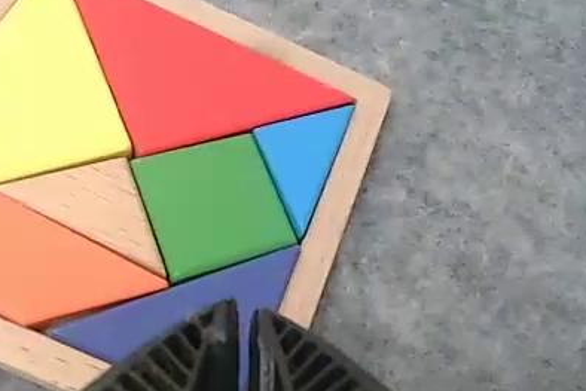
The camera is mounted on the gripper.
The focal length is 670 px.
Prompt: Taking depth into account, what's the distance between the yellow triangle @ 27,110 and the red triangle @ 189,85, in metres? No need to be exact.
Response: Approximately 0.05 metres.

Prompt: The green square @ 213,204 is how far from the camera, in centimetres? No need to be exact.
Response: That's 18 centimetres.

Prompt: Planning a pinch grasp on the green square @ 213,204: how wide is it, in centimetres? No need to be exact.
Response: Just about 4 centimetres.

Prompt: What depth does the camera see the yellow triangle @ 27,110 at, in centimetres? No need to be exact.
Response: About 18 centimetres from the camera.

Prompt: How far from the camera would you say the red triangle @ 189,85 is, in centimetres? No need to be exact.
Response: It's roughly 20 centimetres from the lens.

